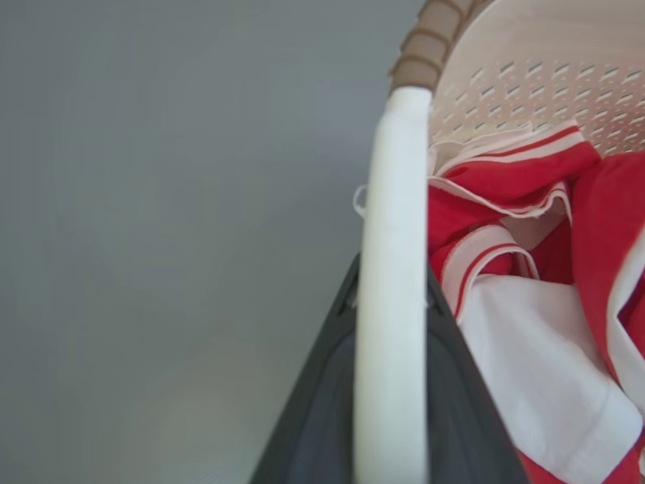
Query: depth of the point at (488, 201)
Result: 0.18 m
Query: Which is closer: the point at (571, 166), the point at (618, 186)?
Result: The point at (618, 186)
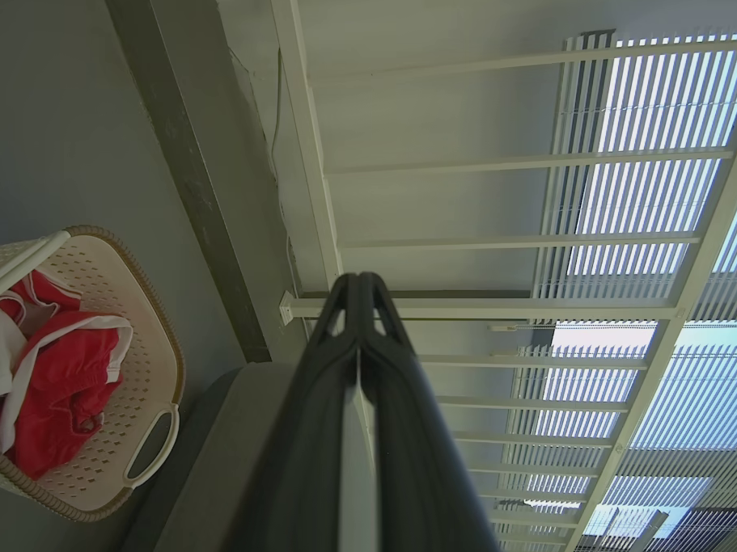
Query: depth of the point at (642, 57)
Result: 0.78 m
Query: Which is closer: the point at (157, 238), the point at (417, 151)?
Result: The point at (157, 238)
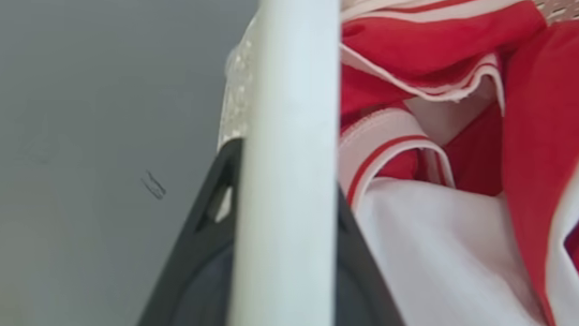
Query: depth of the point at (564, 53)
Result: 0.15 m
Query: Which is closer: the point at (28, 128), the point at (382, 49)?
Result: The point at (382, 49)
